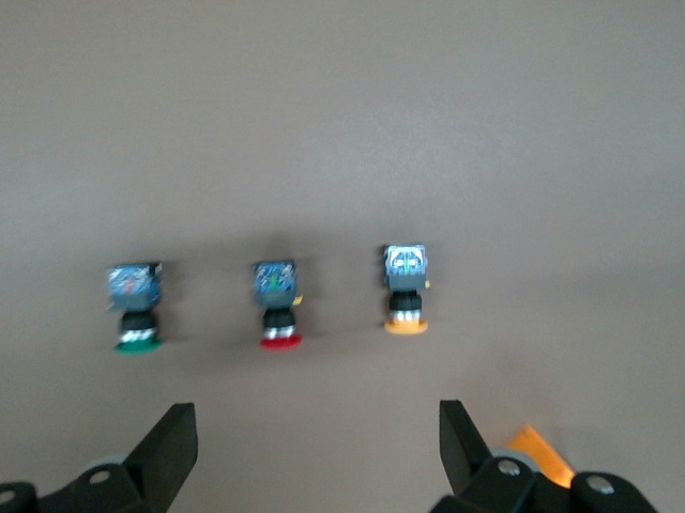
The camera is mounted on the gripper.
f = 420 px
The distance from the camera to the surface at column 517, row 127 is 37.2 centimeters.
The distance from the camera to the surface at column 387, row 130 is 37.1 centimeters.
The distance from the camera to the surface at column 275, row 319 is 37.1 centimeters.
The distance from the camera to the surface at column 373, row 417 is 40.8 centimeters.
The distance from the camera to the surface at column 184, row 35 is 35.6 centimeters.
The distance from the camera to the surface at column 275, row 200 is 37.7 centimeters.
